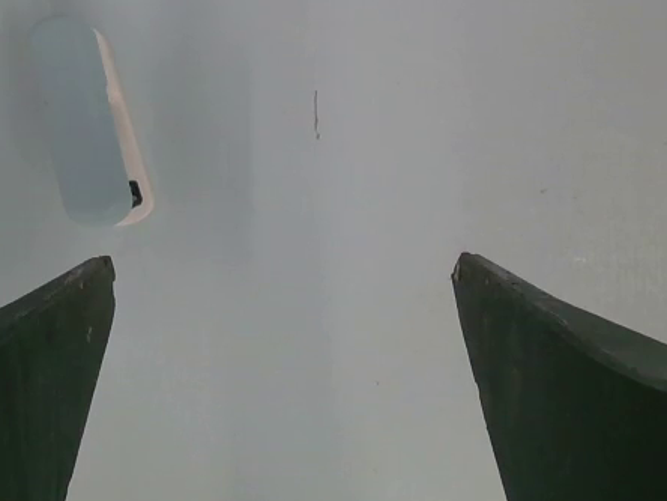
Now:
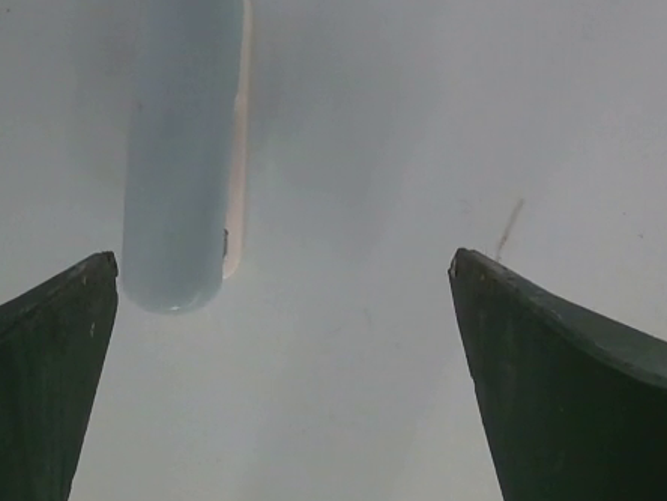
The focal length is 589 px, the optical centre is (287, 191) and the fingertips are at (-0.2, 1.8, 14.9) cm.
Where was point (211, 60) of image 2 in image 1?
[85, 67]
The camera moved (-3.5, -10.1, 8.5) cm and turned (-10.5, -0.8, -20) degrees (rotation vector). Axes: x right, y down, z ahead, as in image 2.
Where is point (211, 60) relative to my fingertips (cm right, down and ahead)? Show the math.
Match in image 1: (85, 67)
Lens distortion: small
Corrected for the turn = (85, 67) rotated by (10.5, 0.8, 20) degrees = (158, -115)
Parallax in y = -115 - 60 = -175 px
Pixels from centre = -115 - 191 = -306 px
Depth = (focal length * move down - pixels from centre * move ahead) / parallax = (589 * (-10.1) - (-306) * 8.5) / (-175) = (-5948.9 - (-2601)) / (-175) = -3347.9 / (-175) = 19.1 cm
Right of the camera = (x - centre x) * depth / focal length = (211 - 287) * 19.1 / 589 = -2.5 cm
Down from the camera = (y - centre y) * depth / focal length = (60 - 191) * 19.1 / 589 = -4.2 cm
From the fingertips = (right, down, depth) - fingertips = (-2.5, -4.2, 19.1) - (-0.2, 1.8, 14.9) = (-2.3, -6.0, 4.2) cm
Would closing now pinch that exact spot? no
